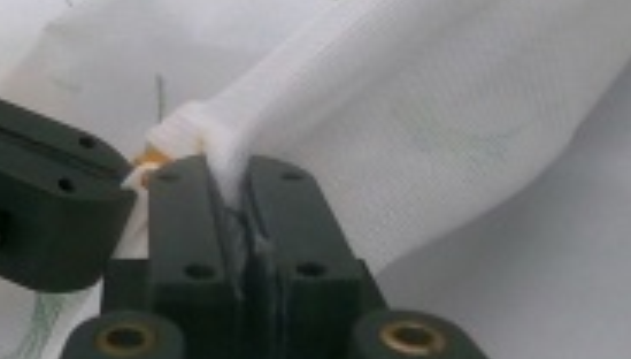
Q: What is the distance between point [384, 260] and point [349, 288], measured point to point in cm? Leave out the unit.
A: 5.8
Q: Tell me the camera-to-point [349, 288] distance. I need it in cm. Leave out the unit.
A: 8.0
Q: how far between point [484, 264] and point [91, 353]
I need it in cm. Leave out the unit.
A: 11.4
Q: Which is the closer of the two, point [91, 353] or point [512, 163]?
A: point [91, 353]
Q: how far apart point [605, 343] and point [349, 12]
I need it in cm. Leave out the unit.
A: 7.9
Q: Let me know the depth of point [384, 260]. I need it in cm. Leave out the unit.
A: 13.7
